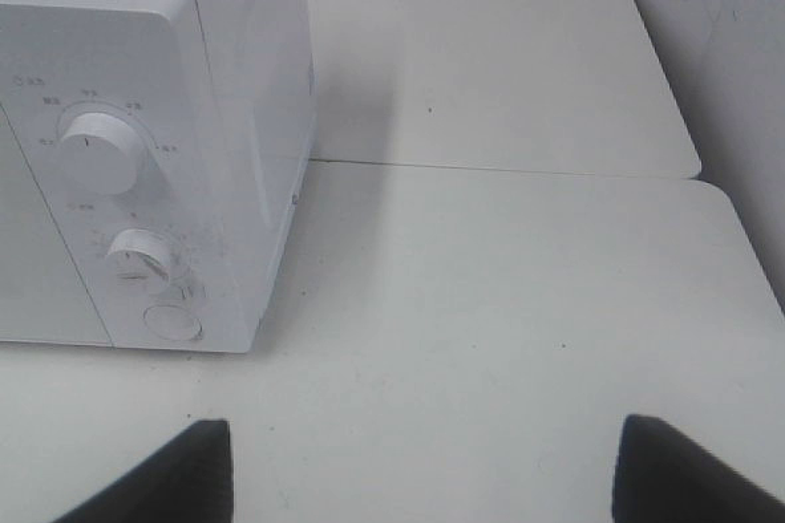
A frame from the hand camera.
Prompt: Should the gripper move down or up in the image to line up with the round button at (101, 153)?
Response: Up

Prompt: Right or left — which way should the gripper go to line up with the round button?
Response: Left

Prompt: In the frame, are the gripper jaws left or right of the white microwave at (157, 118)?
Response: Right

